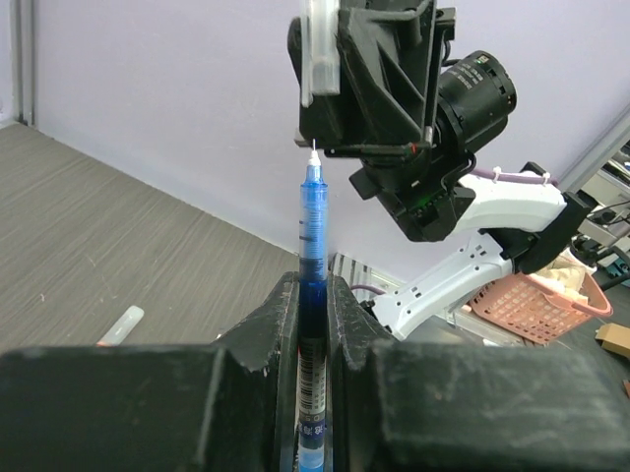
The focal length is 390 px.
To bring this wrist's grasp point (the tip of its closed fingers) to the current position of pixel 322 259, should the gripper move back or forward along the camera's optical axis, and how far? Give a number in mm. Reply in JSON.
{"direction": "back", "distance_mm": 21}

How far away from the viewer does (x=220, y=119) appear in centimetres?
75.1

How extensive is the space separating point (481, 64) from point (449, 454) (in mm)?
314

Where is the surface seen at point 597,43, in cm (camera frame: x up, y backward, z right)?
(29.5, -58.0, 42.8)

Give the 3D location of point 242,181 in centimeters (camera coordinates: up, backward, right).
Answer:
(11.9, -81.8, -15.4)

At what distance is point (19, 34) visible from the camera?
70.1 cm

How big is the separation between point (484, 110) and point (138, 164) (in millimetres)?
739

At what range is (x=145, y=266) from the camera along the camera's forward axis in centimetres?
63.7

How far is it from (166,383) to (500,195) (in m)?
0.426

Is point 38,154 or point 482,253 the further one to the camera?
point 38,154

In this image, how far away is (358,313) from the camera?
0.332ft

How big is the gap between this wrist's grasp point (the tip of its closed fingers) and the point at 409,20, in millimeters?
141

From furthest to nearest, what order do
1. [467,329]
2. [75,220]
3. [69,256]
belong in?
[467,329], [75,220], [69,256]

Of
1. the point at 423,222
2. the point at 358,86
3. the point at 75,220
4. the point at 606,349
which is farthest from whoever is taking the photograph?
the point at 606,349

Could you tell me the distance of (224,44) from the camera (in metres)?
0.673

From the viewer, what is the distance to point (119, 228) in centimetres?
67.5

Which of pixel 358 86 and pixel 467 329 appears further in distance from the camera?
pixel 467 329

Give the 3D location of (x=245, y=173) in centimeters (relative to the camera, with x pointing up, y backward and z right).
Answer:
(13.4, -80.7, -14.5)

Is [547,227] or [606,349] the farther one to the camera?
[606,349]

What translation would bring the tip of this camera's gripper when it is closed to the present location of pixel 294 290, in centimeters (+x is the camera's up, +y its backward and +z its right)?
(0.0, 2.3, -0.4)

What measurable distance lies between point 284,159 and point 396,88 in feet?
1.962

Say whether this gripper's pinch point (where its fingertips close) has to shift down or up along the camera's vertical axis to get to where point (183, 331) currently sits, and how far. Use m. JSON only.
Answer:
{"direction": "down", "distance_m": 0.125}

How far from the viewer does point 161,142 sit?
79.7 cm

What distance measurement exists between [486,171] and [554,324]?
0.676 m

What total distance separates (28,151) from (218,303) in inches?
18.60

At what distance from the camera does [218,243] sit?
75.3 cm

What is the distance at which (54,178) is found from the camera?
0.697 metres
